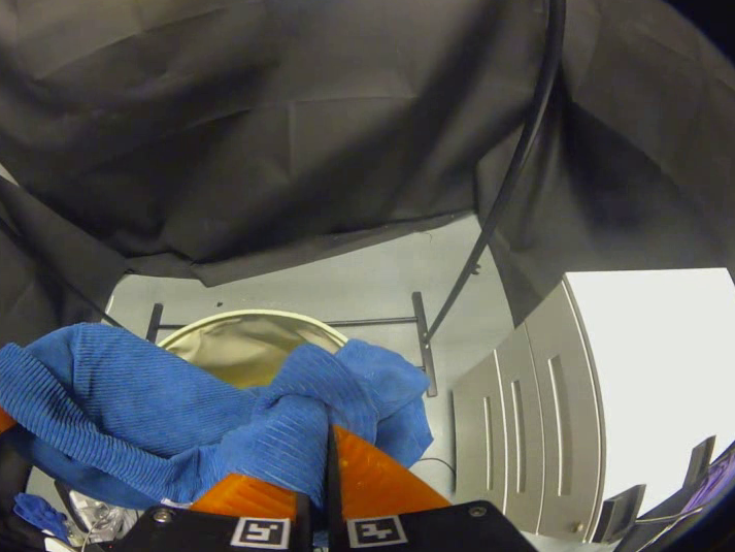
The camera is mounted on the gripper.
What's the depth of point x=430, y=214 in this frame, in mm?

It's about 1130 mm away.

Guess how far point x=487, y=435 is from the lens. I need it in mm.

546 mm from the camera.

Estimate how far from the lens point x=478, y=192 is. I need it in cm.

Approximately 109.5 cm.

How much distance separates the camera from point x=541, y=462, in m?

It's 0.336 m away.

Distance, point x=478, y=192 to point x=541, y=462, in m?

That's roughly 0.986 m.

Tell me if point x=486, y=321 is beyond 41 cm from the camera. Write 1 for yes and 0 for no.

1

